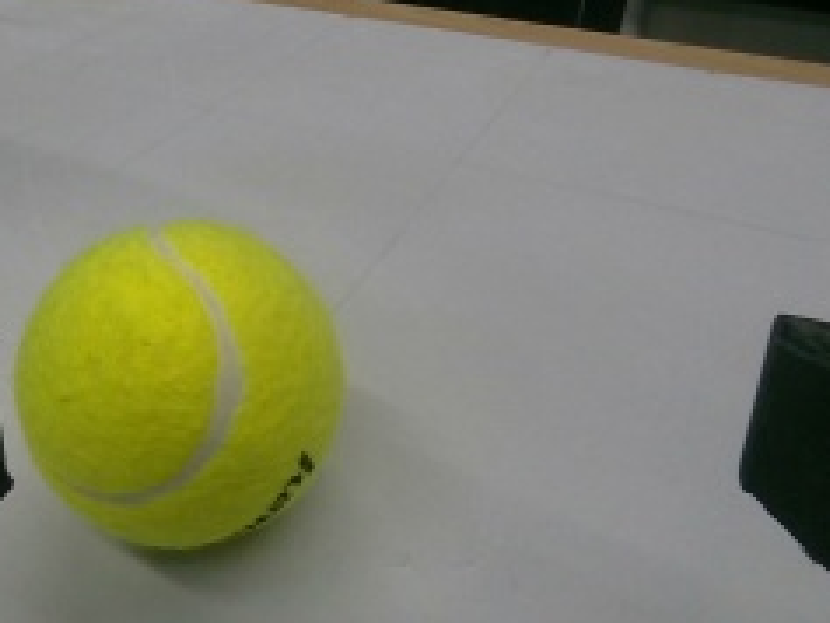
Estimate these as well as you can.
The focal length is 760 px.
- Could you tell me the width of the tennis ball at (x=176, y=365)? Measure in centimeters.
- 6.0 cm.
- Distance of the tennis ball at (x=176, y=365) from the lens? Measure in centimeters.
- 12.9 cm.
